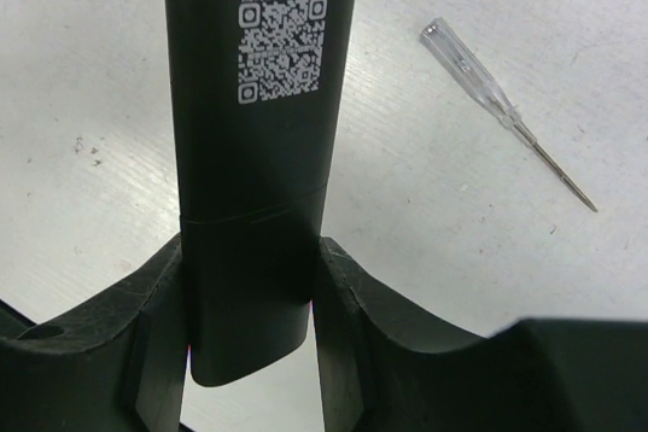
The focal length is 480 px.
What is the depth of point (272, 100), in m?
0.104
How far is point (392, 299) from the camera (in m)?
0.093
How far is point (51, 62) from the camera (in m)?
0.293
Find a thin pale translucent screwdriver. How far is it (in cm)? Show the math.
Location: (439, 39)
Edges: (428, 26), (590, 209)
Size in the image = √((590 - 428)² + (209 - 26)²) = 244 px
Actual size ≈ 13.4 cm
Distance = focal length · actual size / size in the image = 480 · 13.4 / 244 = 26.4 cm
